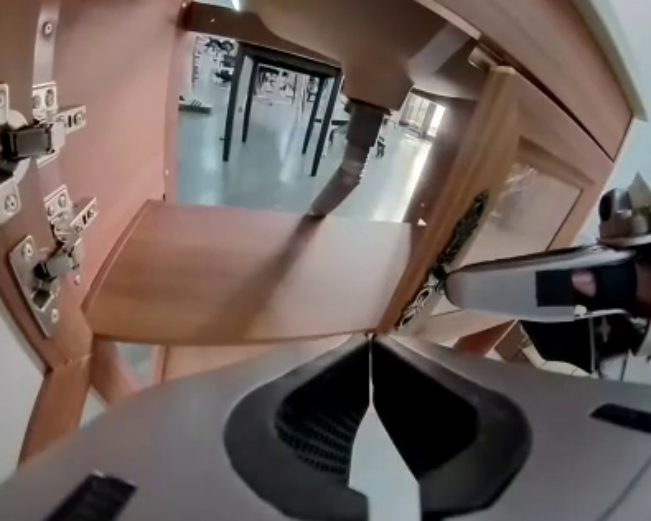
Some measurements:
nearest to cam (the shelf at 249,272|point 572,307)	Point 572,307.
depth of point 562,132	13.0 centimeters.
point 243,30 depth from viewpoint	28.7 centimeters.
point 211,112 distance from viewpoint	150.2 centimeters.
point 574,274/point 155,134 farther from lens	Point 155,134.
